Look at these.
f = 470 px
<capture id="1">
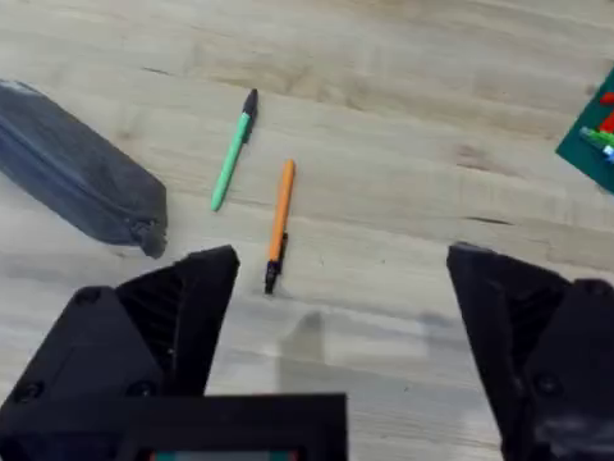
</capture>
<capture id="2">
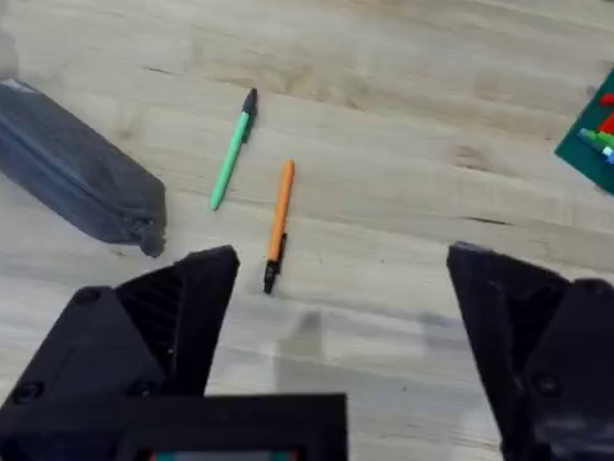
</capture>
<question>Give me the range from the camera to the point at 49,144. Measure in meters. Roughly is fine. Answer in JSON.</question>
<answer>{"answer_m": 0.42}</answer>
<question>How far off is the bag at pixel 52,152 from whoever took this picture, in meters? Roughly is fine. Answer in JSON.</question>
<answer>{"answer_m": 0.41}</answer>
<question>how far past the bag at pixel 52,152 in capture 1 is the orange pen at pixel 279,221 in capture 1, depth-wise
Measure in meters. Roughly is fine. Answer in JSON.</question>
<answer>{"answer_m": 0.07}</answer>
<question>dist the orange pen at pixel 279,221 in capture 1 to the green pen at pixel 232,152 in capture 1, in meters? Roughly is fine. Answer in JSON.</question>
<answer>{"answer_m": 0.09}</answer>
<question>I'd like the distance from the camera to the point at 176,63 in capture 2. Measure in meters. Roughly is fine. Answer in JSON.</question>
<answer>{"answer_m": 0.54}</answer>
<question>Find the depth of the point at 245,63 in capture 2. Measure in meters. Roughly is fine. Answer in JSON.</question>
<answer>{"answer_m": 0.54}</answer>
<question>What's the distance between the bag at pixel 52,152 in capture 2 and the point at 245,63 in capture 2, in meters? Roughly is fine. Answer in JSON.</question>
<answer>{"answer_m": 0.23}</answer>
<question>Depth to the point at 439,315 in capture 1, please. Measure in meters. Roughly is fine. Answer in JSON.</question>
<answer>{"answer_m": 0.48}</answer>
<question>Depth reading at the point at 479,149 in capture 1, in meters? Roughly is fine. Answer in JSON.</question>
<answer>{"answer_m": 0.52}</answer>
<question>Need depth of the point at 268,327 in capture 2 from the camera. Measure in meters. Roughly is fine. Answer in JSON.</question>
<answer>{"answer_m": 0.47}</answer>
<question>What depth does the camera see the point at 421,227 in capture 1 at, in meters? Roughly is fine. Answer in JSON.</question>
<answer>{"answer_m": 0.50}</answer>
